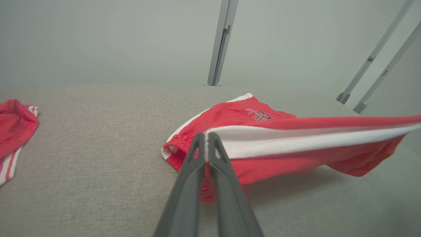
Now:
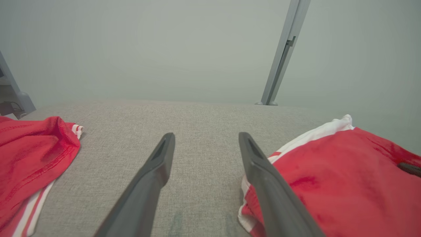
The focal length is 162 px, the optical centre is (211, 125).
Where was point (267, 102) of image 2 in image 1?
[213, 84]
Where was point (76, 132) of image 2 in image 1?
[33, 112]
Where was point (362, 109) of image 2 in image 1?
[291, 87]
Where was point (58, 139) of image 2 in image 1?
[19, 117]
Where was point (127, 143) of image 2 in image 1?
[79, 117]
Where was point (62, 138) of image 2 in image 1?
[21, 116]
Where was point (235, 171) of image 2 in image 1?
[163, 130]
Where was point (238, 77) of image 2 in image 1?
[184, 61]
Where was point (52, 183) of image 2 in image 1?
[21, 147]
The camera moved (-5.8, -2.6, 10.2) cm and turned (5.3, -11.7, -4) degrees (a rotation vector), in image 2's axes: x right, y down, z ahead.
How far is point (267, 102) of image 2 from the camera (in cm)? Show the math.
Same point in image 1: (213, 84)
Lens distortion: small
Without the rotation = (213, 84) rotated by (-5.3, 11.7, 4) degrees = (249, 100)
Shift in x = 249 − 267 = -18 px
Pixels from centre = 249 − 211 = 38 px
Depth = (focal length × move right − pixels from centre × move ahead) / shift = (162 × (-5.8) − 38 × 10.2) / (-18) = (-939.6 − 387.6) / (-18) = -1327.2 / (-18) = 73.7 cm
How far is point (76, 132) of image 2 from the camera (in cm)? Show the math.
Same point in image 1: (33, 112)
Lens distortion: too large to triangulate
Depth by eye ≈ 22.7 cm
